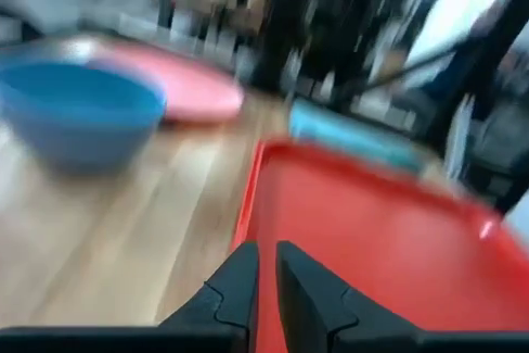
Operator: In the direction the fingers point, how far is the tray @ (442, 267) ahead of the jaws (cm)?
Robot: 23.2 centimeters
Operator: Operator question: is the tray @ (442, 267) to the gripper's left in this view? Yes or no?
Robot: no
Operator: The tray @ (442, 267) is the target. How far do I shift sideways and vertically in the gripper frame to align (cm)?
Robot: right 21.0 centimeters and down 14.3 centimeters
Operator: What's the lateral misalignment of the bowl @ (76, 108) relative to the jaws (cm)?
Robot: left 18.8 centimeters
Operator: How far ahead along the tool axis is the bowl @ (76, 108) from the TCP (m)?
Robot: 0.294 meters
